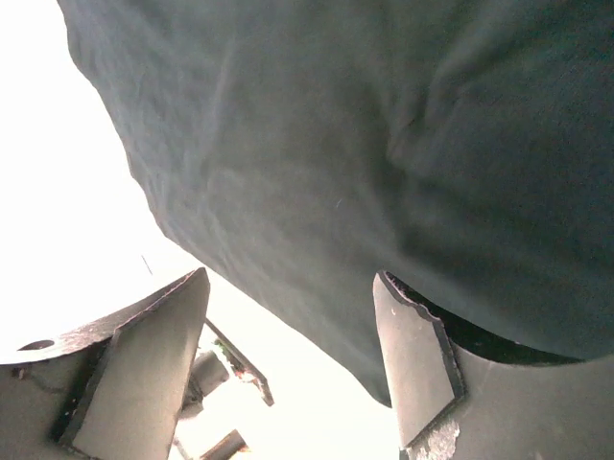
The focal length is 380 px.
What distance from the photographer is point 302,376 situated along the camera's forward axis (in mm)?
347

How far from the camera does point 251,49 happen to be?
0.169 metres

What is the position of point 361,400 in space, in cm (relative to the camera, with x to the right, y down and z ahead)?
(3.9, 11.8, 26.9)

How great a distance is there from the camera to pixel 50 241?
2.103ft

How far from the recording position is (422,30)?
106 mm

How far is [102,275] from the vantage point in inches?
28.42

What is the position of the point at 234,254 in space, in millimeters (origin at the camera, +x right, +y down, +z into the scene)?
(-63, 16, 325)

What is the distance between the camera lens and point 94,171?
0.648m

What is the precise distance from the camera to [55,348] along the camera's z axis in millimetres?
71

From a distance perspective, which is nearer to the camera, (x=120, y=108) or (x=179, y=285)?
(x=179, y=285)

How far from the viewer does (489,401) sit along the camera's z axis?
0.056m

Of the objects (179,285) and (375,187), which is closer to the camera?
(179,285)

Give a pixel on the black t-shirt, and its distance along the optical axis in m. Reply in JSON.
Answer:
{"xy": [384, 144], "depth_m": 0.137}

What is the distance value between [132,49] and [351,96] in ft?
0.727

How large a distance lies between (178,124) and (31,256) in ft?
1.722

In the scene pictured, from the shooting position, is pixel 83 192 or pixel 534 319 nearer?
pixel 534 319

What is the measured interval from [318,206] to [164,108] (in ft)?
0.567

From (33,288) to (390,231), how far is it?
0.717 metres
